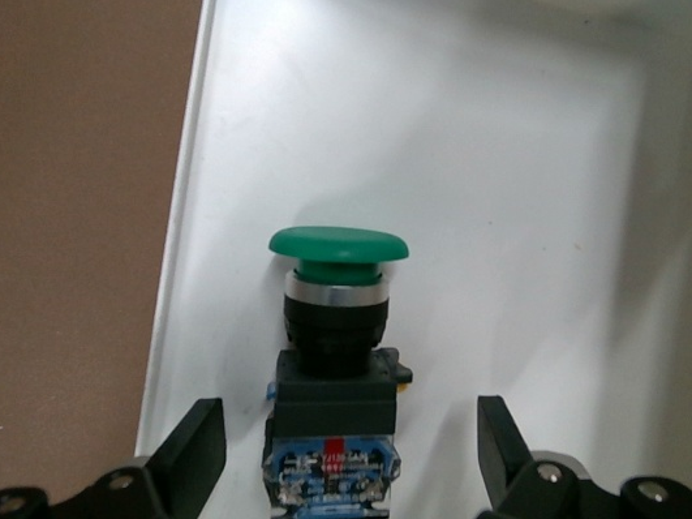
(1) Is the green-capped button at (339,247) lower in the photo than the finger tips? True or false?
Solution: False
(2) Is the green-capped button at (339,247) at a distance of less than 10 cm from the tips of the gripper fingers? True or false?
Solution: True
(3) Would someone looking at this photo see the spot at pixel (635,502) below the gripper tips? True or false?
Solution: True
